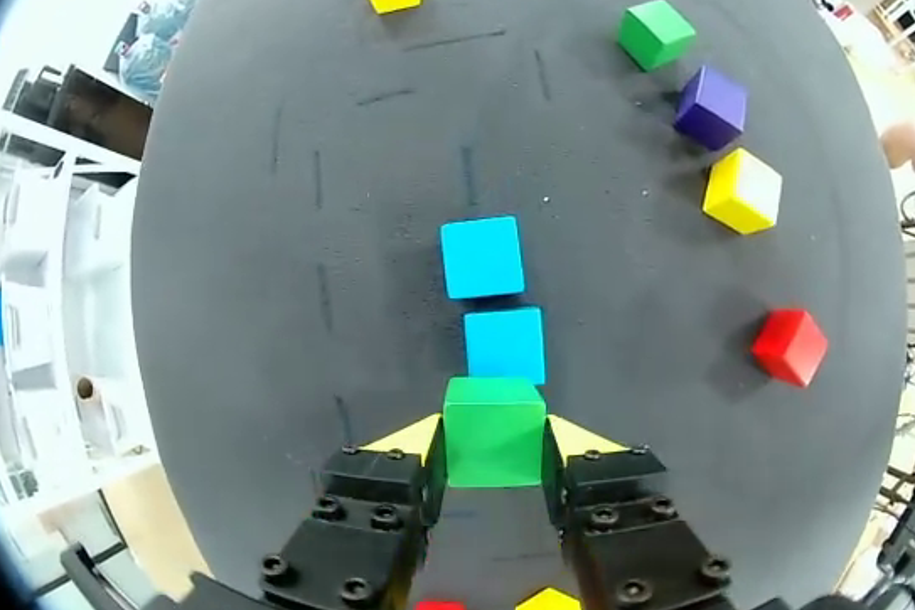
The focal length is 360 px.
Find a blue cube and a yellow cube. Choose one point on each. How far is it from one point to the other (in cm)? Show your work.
Blue cube: at (482, 251), depth ≈ 13.6 cm
Yellow cube: at (740, 201), depth ≈ 13.1 cm
Offset in the image plane ≈ 12.1 cm
Depth offset = 13.6 − 13.1 = 0.5 cm
Distance = √(offset in the image plane² + depth offset²) = √(12.1² + 0.5²) = 12.1 cm
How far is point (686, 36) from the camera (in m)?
0.134
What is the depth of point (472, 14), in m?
0.171
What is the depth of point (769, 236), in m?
0.158
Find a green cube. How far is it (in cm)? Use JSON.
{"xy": [494, 413], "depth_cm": 9.6}
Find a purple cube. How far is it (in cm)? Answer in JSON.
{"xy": [710, 117], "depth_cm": 13.7}
